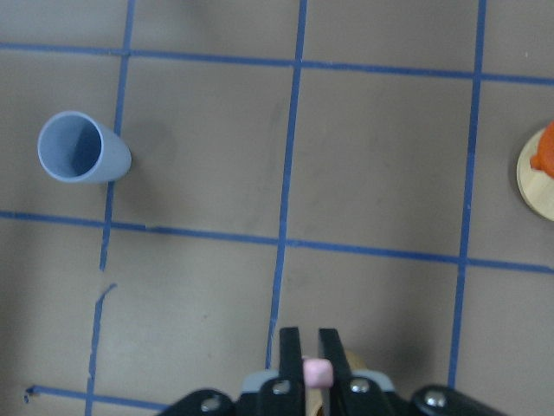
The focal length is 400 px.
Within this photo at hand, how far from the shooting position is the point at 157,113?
55.4cm

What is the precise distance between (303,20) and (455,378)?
507mm

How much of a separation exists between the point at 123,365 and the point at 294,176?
0.348 m

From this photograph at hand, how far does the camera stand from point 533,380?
0.504 meters

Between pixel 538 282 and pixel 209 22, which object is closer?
pixel 538 282

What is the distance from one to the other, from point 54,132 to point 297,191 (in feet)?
0.989

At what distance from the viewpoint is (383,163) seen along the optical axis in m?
0.526

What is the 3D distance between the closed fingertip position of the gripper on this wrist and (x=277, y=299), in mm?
379

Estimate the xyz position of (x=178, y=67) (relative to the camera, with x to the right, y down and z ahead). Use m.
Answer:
(-0.137, -0.193, 0.553)

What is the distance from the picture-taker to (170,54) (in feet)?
1.819

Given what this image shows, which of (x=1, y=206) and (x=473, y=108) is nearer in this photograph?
(x=473, y=108)

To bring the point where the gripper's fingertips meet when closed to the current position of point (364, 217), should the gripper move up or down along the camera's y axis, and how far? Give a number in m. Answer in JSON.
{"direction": "up", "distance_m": 0.045}

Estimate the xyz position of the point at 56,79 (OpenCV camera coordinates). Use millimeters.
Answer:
(-315, -182, 569)

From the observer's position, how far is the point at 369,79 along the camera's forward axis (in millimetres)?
530

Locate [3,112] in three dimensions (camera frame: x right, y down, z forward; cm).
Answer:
(-39.5, -13.8, 57.5)

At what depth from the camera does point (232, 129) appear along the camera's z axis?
1.786 ft

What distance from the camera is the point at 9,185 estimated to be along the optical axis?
1.875 feet

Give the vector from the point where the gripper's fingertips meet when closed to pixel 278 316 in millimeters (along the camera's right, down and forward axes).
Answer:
(-12, 86, 373)

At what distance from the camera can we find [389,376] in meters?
0.518

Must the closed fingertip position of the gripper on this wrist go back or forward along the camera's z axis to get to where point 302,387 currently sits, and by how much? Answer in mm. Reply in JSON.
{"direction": "back", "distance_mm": 45}

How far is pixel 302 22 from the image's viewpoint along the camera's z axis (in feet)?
1.771

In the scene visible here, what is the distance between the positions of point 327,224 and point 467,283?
0.193 meters

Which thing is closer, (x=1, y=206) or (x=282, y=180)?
(x=282, y=180)

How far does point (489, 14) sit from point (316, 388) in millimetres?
564

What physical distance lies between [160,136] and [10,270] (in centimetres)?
28.7
